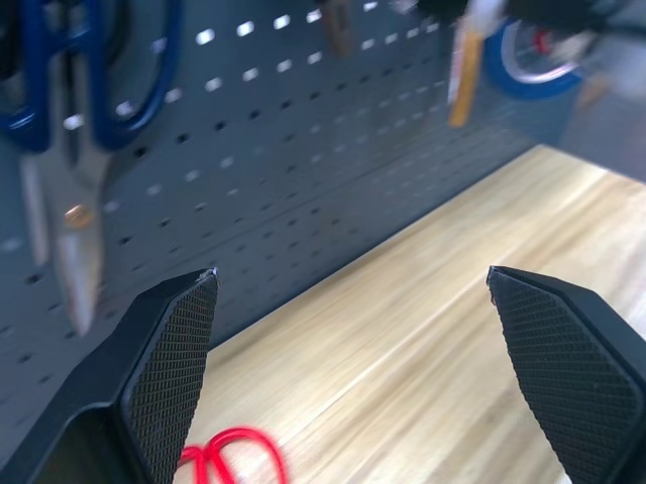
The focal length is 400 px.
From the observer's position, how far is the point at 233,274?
0.304 meters

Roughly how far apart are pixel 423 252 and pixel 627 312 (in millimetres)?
188

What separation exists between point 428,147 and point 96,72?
319 millimetres

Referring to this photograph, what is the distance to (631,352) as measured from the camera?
6.3cm

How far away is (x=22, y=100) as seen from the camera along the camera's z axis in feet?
0.437

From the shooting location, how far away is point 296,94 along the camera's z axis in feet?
0.804

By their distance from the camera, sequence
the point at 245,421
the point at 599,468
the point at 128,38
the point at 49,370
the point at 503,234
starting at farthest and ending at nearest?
1. the point at 503,234
2. the point at 245,421
3. the point at 49,370
4. the point at 128,38
5. the point at 599,468

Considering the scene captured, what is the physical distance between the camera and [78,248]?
0.598ft

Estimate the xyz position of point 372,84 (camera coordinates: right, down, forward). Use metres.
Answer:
(0.036, -0.115, 0.287)

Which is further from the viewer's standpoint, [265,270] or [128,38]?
[265,270]

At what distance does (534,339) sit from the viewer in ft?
0.277

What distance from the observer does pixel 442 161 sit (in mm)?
433

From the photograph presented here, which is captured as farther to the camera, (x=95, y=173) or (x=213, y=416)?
(x=213, y=416)

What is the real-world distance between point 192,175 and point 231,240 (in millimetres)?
64

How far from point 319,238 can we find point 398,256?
10.2 cm

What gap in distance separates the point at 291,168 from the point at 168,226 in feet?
0.301

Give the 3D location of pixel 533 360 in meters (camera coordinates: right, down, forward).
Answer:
(0.045, 0.025, 0.085)

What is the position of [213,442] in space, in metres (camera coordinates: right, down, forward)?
(-0.074, 0.135, 0.270)

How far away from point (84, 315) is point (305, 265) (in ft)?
0.623

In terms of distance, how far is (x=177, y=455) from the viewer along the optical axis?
0.074m

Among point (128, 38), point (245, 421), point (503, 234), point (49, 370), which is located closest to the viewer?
point (128, 38)

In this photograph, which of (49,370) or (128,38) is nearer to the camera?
(128,38)

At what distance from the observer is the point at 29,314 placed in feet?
0.706
